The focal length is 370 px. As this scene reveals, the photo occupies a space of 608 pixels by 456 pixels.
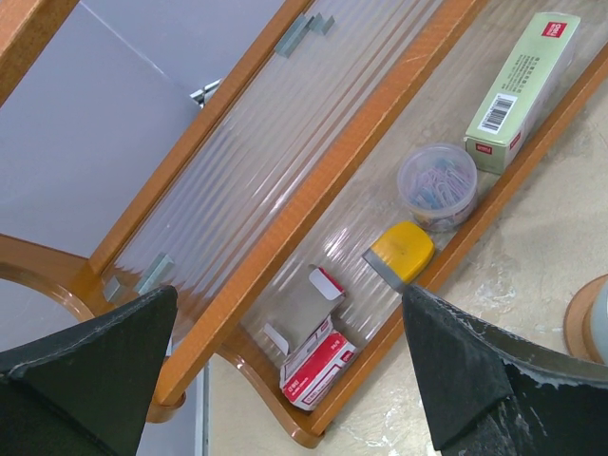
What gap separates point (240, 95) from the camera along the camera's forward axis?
27.3cm

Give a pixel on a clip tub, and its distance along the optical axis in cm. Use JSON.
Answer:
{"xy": [437, 185], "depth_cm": 29.0}

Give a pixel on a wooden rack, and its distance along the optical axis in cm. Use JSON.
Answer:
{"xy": [332, 171], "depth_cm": 20.5}

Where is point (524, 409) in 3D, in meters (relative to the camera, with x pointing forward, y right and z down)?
(0.067, 0.039, 0.033)

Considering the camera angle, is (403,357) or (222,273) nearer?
(222,273)

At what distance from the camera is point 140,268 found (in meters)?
0.26

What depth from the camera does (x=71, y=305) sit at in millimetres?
236

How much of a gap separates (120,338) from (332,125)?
0.552ft

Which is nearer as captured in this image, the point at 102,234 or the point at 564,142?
the point at 564,142

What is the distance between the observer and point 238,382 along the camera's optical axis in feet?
1.23

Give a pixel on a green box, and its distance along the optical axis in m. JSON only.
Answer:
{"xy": [522, 90], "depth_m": 0.273}

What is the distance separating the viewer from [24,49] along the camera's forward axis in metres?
0.12

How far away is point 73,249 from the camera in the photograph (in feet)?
1.17

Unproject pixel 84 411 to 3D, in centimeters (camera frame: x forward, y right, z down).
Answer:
(8.6, -5.3, 4.3)

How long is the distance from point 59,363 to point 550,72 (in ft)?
1.09

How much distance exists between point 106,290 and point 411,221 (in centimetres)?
25.7

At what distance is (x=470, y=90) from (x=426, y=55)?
188 millimetres

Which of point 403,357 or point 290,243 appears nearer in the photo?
point 290,243

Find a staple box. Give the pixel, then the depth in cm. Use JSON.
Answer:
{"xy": [313, 356], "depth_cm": 30.0}

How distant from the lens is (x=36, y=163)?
35.0 centimetres

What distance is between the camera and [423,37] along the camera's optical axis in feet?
0.68
